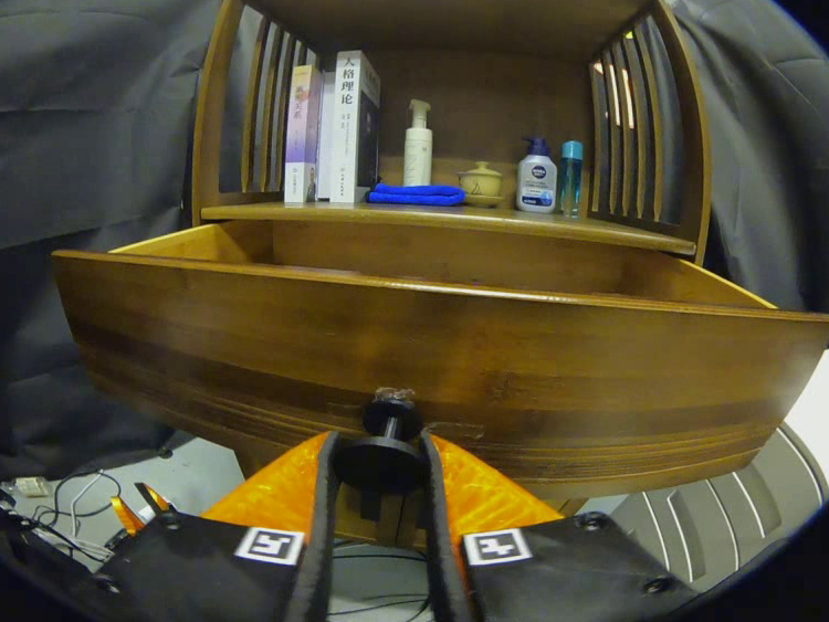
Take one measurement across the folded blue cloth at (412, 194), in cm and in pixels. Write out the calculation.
Actual span ≈ 13.9 cm
Opposite edges: (367, 194), (465, 196)
Span in pixels = √((465 − 367)² + (196 − 194)²) = 98 px
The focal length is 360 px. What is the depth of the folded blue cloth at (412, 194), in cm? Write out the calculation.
Depth = focal length × actual span ÷ span in pixels = 360 × 13.9 ÷ 98 = 51.1 cm
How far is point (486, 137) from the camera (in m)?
0.586
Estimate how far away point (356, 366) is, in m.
0.148
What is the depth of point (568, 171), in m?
0.503
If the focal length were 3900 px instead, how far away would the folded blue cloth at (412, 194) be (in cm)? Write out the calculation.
Depth = focal length × actual span ÷ span in pixels = 3900 × 13.9 ÷ 98 = 553.2 cm
